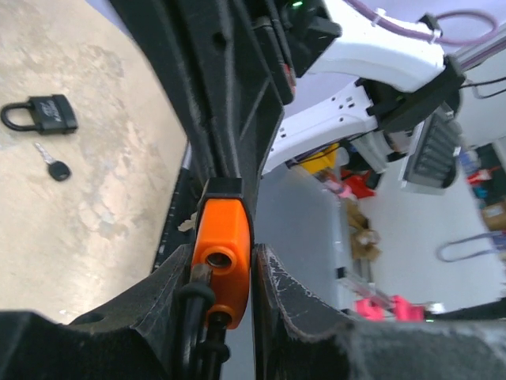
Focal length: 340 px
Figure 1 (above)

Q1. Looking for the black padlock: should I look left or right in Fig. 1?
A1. Left

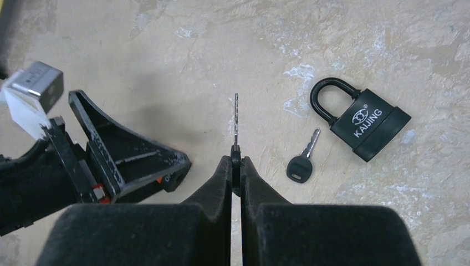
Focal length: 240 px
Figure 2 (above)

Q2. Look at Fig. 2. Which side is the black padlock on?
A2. Right

